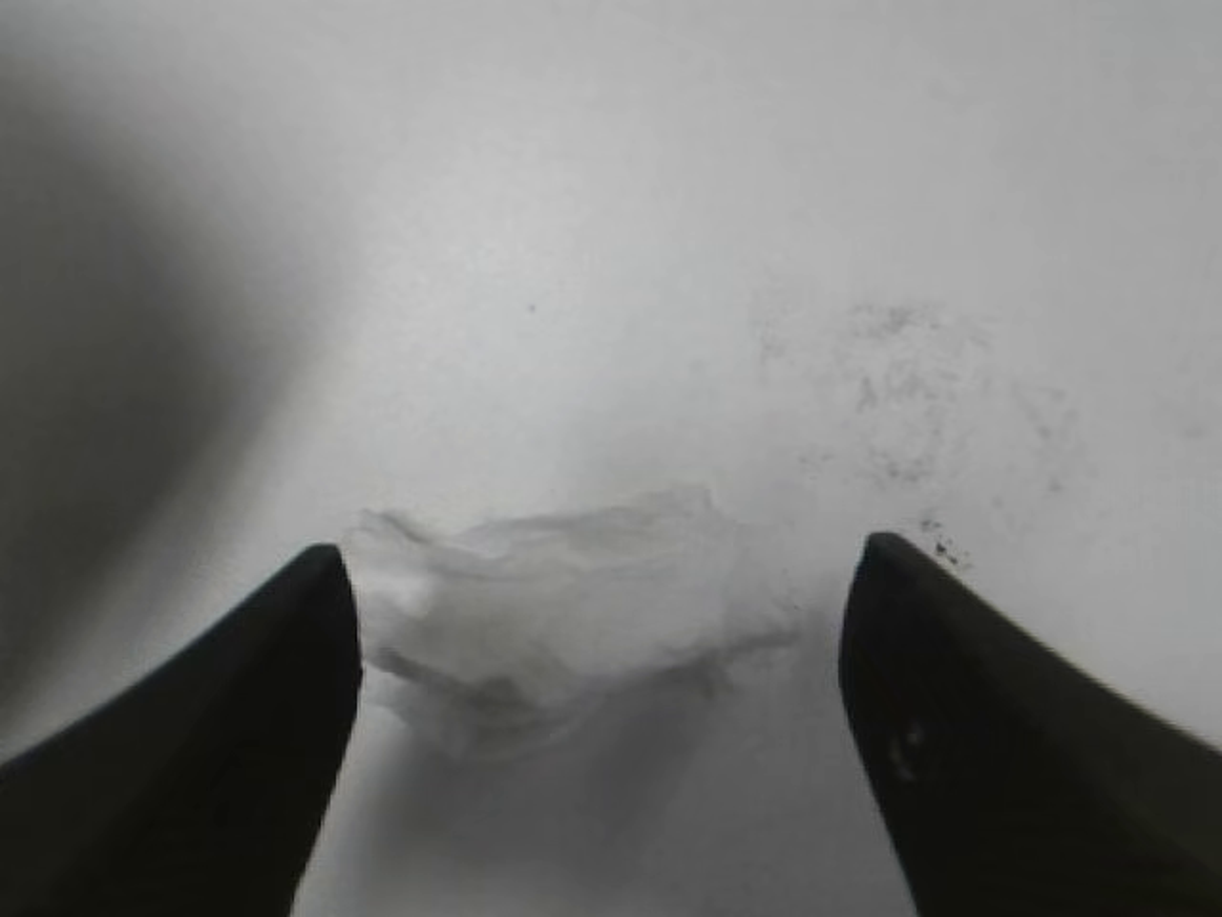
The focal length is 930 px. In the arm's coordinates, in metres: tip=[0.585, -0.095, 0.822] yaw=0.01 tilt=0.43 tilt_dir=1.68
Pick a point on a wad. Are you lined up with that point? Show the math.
Wad: pixel (554, 612)
Going straight down, the gripper lands at: (612, 571)
Offset right in the picture ~ -0.010 m
Offset up in the picture ~ -0.007 m
Picture right, in the arm's axes = (cos(yaw), sin(yaw)) = (cos(0.01), sin(0.01)) = (1.000, 0.010)
Picture up, in the arm's axes = (-sin(yaw), cos(yaw)) = (-0.010, 1.000)
Move = offset right * picture right + offset up * picture up = -0.010 * (1.000, 0.010) + (-0.007) * (-0.010, 1.000) = (-0.010, -0.007) m
New position = tip + move = (0.585, -0.095) + (-0.010, -0.007) = (0.575, -0.102) m
Length of the move = sqrt((-0.010)**2 + (-0.007)**2) = 0.012 m
Lined up (within 0.02 m)? 0.012 < 0.02, so yes
